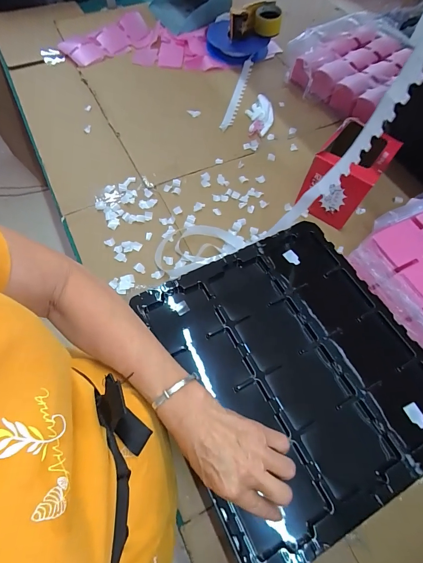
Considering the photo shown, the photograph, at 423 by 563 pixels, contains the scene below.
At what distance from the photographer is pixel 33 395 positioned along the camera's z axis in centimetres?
18.3

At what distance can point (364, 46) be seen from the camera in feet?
3.06

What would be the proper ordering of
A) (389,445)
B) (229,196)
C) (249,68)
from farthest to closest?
1. (249,68)
2. (229,196)
3. (389,445)

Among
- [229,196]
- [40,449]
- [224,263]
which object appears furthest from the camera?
[229,196]

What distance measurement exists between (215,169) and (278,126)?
24.9 cm

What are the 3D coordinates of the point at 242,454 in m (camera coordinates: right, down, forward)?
(0.032, 0.178, 0.310)

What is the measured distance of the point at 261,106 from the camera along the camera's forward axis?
2.811 feet

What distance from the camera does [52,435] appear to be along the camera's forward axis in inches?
7.09

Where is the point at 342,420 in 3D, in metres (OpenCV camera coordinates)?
(0.169, 0.180, 0.392)

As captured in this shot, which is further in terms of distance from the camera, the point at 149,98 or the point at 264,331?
the point at 149,98

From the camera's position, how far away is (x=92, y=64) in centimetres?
96.3

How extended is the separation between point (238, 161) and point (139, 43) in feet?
2.09

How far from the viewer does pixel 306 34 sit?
0.93 meters

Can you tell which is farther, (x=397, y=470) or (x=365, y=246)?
(x=365, y=246)

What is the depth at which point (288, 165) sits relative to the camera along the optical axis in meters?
0.77

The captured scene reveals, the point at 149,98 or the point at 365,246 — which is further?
the point at 149,98

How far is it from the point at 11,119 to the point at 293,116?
1.18 m

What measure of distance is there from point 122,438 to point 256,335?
0.24 meters

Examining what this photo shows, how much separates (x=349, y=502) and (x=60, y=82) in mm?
1296

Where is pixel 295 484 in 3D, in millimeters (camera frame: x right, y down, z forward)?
(102, 246, 368)

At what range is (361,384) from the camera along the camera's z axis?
0.41m

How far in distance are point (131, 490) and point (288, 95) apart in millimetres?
1043

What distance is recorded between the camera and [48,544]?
14.9 centimetres
